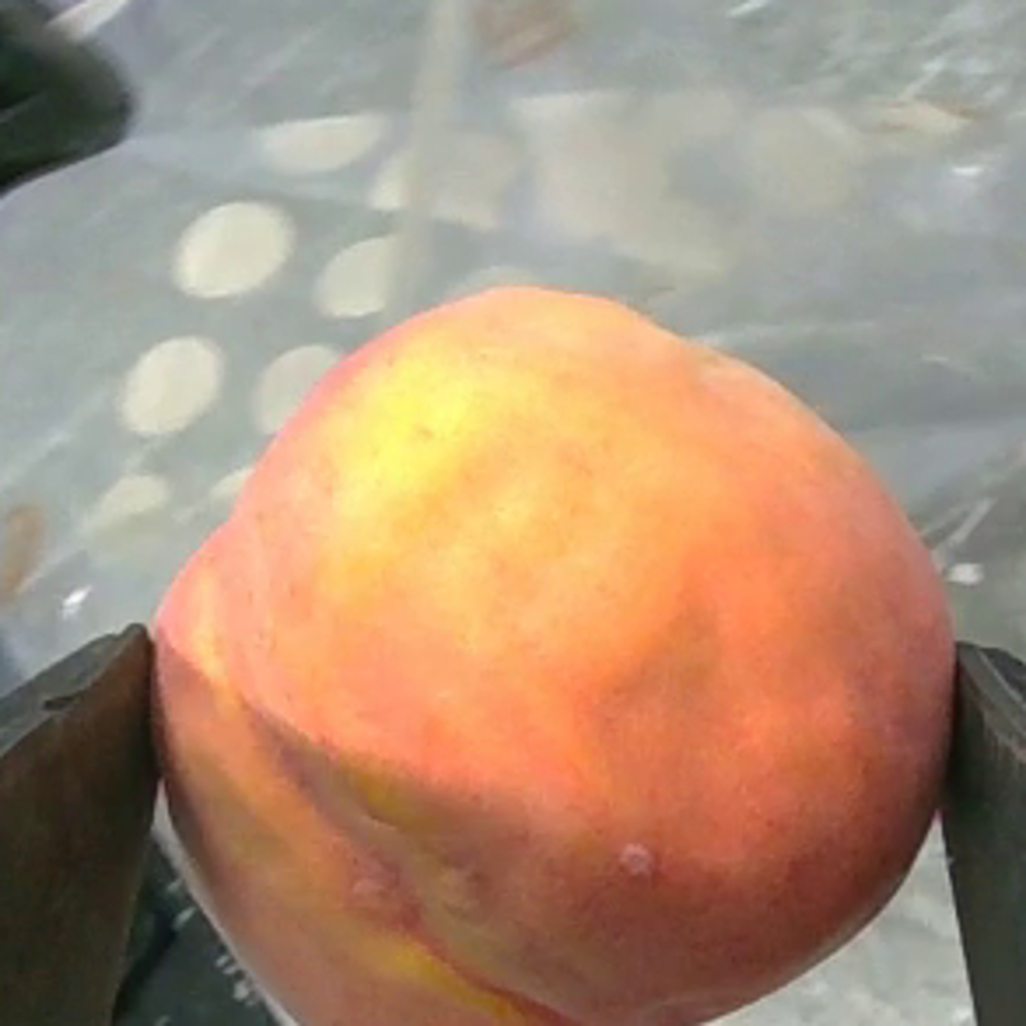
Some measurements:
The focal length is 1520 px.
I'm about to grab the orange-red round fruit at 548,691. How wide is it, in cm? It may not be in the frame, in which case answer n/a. 7 centimetres
